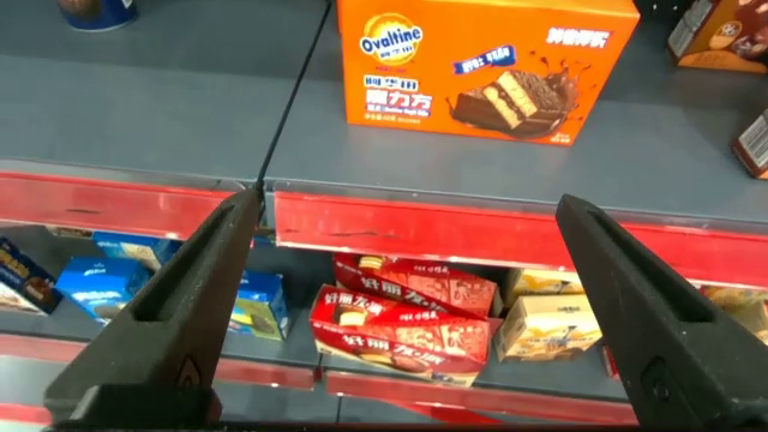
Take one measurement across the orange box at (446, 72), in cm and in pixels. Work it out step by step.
True span ≈ 16.7 cm
Endpoints: (345, 72), (609, 72)
Span in pixels = 609 - 345 = 264 px
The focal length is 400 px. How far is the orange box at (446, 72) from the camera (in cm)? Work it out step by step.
Distance = focal length * true span / span in pixels = 400 * 16.7 / 264 = 25.3 cm
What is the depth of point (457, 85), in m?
0.26
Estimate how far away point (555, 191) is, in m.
0.26
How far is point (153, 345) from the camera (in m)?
0.07
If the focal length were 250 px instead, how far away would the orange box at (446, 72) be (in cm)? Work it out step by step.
Distance = focal length * true span / span in pixels = 250 * 16.7 / 264 = 15.8 cm
